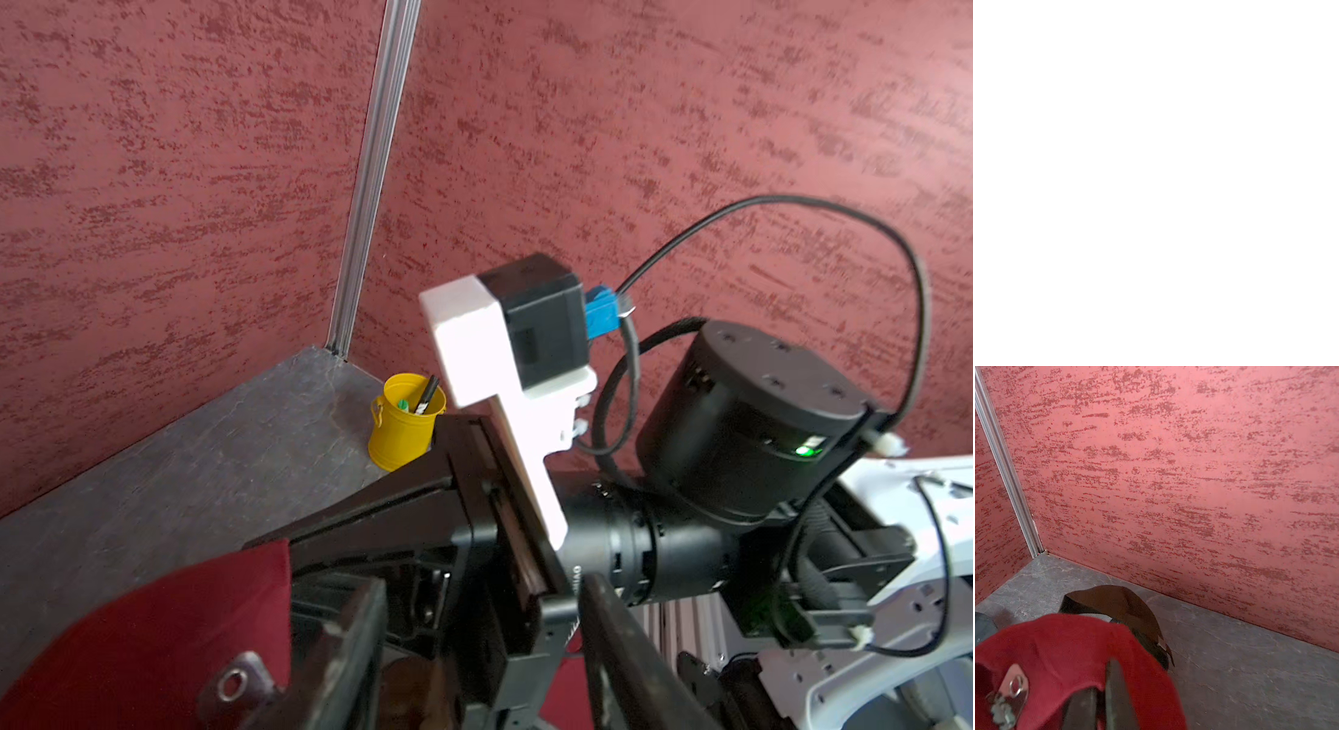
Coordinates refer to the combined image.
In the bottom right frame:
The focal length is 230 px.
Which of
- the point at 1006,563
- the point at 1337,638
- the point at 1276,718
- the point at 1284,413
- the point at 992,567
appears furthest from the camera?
the point at 1006,563

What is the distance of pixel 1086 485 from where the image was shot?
53.3 centimetres

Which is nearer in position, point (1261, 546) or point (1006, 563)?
point (1261, 546)

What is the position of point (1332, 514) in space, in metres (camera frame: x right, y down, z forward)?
(0.224, -0.042, 0.374)

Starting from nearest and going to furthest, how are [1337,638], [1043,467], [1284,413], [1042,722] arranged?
1. [1042,722]
2. [1284,413]
3. [1337,638]
4. [1043,467]

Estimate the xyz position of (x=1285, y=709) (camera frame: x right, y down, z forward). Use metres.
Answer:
(0.183, 0.225, 0.411)

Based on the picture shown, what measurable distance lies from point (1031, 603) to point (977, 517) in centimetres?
28.2

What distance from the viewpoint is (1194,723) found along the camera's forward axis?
1.266 feet

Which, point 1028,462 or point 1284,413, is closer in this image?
point 1284,413

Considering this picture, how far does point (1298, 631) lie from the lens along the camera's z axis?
0.501 m

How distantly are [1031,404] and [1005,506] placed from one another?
0.314 metres

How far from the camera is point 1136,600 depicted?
1.413 feet

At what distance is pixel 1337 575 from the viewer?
417mm

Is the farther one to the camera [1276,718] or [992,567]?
[992,567]

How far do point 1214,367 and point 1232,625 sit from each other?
1.379 feet

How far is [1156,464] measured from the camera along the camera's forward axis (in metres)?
0.432

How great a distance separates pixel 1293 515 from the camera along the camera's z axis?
1.285ft

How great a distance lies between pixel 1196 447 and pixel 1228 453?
4.8 cm

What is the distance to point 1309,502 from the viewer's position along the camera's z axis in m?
0.375

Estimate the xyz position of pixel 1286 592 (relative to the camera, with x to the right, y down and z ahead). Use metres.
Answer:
(0.212, 0.069, 0.465)

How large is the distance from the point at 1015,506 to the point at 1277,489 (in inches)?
26.60

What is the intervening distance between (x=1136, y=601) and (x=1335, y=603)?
0.307 metres

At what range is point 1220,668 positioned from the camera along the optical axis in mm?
456
